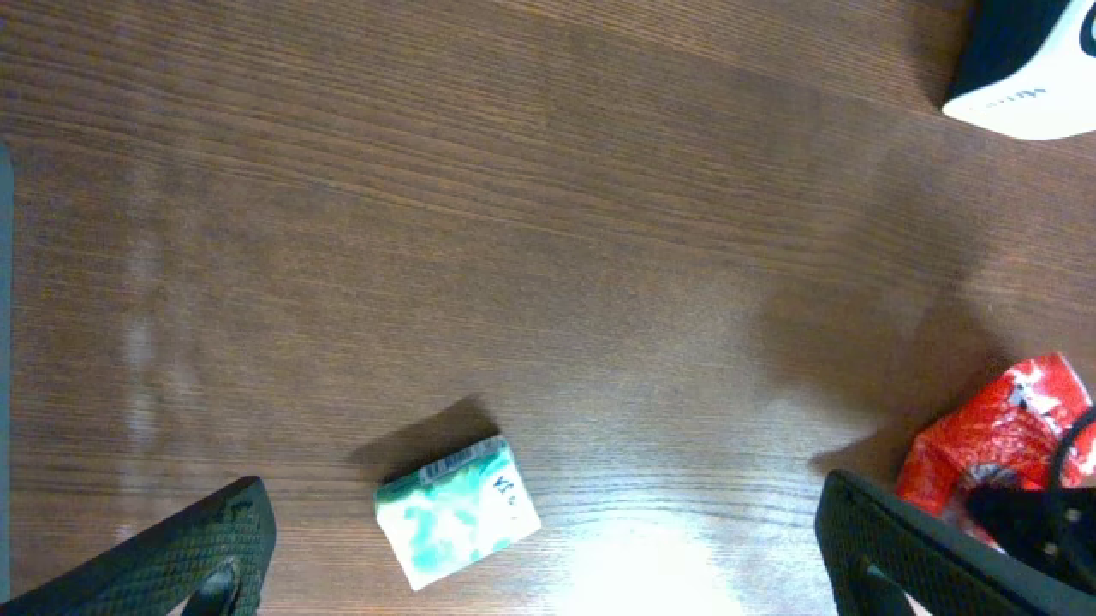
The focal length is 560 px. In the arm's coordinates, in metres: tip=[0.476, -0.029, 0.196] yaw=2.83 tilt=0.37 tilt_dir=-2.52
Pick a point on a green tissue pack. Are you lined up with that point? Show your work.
Green tissue pack: at (454, 507)
Where the gripper would land: (459, 309)
Error right in the image ≈ -0.006 m
Error up in the image ≈ -0.098 m
Image right, in the arm's axes = (cos(yaw), sin(yaw)) = (cos(2.83), sin(2.83)) = (-0.952, 0.307)
Image up, in the arm's axes = (-sin(yaw), cos(yaw)) = (-0.307, -0.952)
Move = error right × image right + error up × image up = -0.006 × (-0.952, 0.307) + (-0.098) × (-0.307, -0.952) = (0.036, 0.091) m
New position = tip + move = (0.476, -0.029) + (0.036, 0.091) = (0.512, 0.062) m
Length of the move = √(0.036² + 0.091²) = 0.098 m
Lined up (within 0.02 m)? 0.098 ≥ 0.02, so no
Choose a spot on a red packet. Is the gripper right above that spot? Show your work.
Red packet: at (990, 444)
Where the gripper would land: (459, 309)
Error right in the image ≈ 0.331 m
Error up in the image ≈ -0.090 m
Image right, in the arm's axes = (cos(yaw), sin(yaw)) = (cos(2.83), sin(2.83)) = (-0.952, 0.307)
Image up, in the arm's axes = (-sin(yaw), cos(yaw)) = (-0.307, -0.952)
Move = error right × image right + error up × image up = 0.331 × (-0.952, 0.307) + (-0.090) × (-0.307, -0.952) = (-0.287, 0.187) m
New position = tip + move = (0.476, -0.029) + (-0.287, 0.187) = (0.189, 0.158) m
Length of the move = √((-0.287)² + 0.187²) = 0.343 m
Lined up (within 0.02 m)? 0.343 ≥ 0.02, so no
